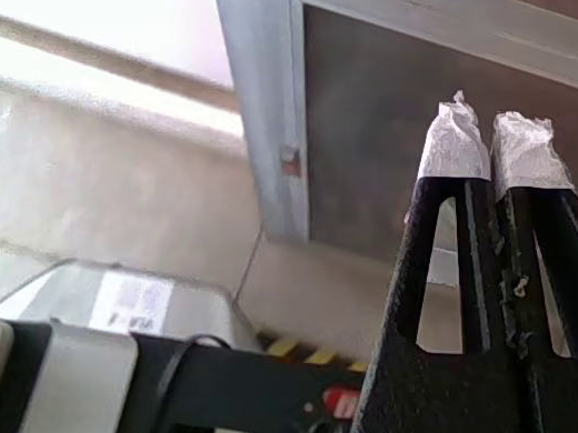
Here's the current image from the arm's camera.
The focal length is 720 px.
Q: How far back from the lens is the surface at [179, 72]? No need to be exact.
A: About 128 centimeters.
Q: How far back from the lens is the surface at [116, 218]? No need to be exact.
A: About 142 centimeters.
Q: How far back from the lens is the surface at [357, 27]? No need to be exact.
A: About 53 centimeters.
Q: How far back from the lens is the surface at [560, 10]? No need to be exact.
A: About 42 centimeters.
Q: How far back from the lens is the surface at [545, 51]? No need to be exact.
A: About 46 centimeters.
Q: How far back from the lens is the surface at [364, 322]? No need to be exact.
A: About 133 centimeters.
